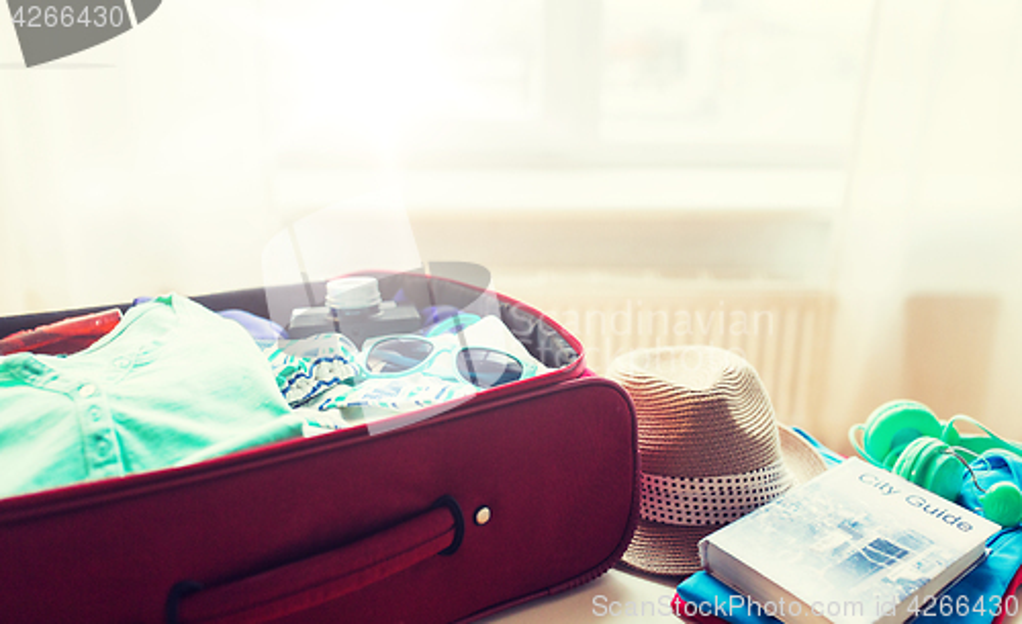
The scene depth at the spot at pixel (x=373, y=459) is 427 mm.
The distance from the camera to the sunglasses at pixel (x=440, y=361) exceeds that to the city guide book at pixel (x=847, y=549) by 74 mm.
Between the spot at pixel (x=475, y=430) and the straw hat, the one that comes first in depth is the spot at pixel (x=475, y=430).
From the camera's viewpoint, the farther of the sunglasses lens at pixel (x=487, y=367) and the spot at pixel (x=262, y=537) is the sunglasses lens at pixel (x=487, y=367).
The spot at pixel (x=240, y=465) sits 396 mm from the camera.
